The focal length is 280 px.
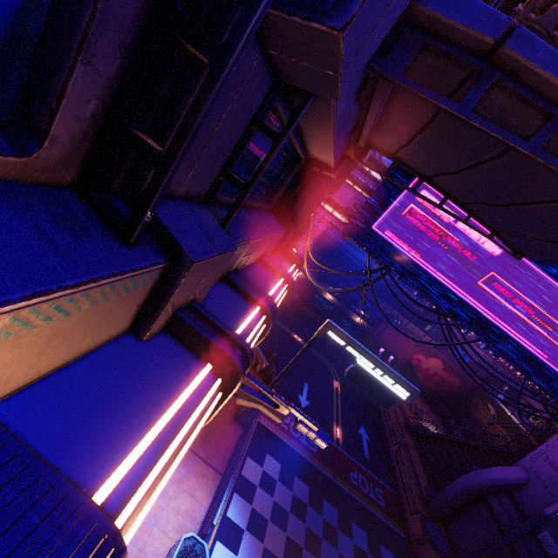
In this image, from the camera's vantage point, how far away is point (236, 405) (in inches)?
602

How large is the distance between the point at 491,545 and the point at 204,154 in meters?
21.8

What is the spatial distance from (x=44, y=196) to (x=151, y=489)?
154 cm

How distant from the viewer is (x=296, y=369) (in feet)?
74.6

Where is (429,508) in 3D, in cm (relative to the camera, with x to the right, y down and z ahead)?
(989, 1510, 1834)

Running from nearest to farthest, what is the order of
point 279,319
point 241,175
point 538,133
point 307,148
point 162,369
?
point 162,369 → point 538,133 → point 241,175 → point 307,148 → point 279,319

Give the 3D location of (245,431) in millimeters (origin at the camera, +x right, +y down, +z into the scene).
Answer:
(-1655, 7502, 13758)

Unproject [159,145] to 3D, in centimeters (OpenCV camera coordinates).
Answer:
(-73, -82, 172)

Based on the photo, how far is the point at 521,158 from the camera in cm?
310

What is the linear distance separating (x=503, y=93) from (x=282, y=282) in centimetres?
388

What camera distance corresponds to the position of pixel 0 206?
3.65ft

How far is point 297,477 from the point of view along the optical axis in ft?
46.8

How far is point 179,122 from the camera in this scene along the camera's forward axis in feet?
5.52

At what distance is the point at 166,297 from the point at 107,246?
0.57 meters

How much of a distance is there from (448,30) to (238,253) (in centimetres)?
278

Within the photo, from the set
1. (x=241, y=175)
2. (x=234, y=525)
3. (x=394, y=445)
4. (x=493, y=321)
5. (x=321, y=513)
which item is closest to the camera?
(x=241, y=175)

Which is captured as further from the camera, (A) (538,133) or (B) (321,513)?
(B) (321,513)

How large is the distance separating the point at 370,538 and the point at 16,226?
19.4m

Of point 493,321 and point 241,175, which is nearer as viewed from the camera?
point 241,175

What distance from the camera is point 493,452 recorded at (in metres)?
24.7

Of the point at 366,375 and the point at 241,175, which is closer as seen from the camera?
the point at 241,175

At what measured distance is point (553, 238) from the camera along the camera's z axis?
4207 mm

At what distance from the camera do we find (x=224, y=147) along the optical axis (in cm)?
235
